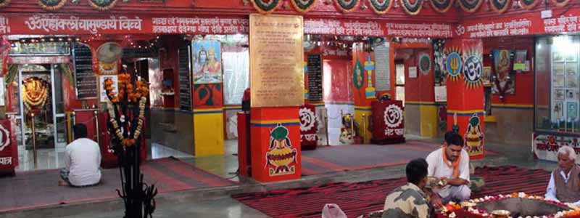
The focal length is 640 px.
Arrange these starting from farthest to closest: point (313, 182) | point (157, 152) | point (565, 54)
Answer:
point (157, 152), point (565, 54), point (313, 182)

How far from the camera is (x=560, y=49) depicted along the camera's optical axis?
1146cm

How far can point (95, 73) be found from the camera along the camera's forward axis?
13422mm

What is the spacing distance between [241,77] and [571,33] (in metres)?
8.09

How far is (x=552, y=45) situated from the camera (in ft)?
37.9

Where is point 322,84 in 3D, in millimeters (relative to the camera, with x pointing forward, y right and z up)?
(16859, 868, 639)

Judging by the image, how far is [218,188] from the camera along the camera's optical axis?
9078 mm

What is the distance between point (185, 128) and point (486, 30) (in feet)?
20.7

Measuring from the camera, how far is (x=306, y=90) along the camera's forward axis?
15680 millimetres

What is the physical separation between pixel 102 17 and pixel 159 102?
6.75m

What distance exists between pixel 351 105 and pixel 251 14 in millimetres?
9017

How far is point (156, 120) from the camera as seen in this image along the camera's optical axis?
50.6 ft

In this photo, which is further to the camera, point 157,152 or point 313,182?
point 157,152

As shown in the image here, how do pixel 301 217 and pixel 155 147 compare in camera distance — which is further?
pixel 155 147

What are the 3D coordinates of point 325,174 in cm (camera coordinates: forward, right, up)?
(1008, 56, -102)

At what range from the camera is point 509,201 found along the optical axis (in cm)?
555

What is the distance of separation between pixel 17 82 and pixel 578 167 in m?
12.2

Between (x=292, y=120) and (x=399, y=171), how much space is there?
86.5 inches

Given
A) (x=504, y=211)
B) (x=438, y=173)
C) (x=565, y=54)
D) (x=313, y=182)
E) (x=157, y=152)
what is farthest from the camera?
(x=157, y=152)

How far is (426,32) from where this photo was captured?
10.9m

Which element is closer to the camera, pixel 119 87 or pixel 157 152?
pixel 119 87

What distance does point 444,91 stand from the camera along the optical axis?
1488 centimetres

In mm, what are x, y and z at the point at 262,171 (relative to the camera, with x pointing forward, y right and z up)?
(9383, -409, -919)
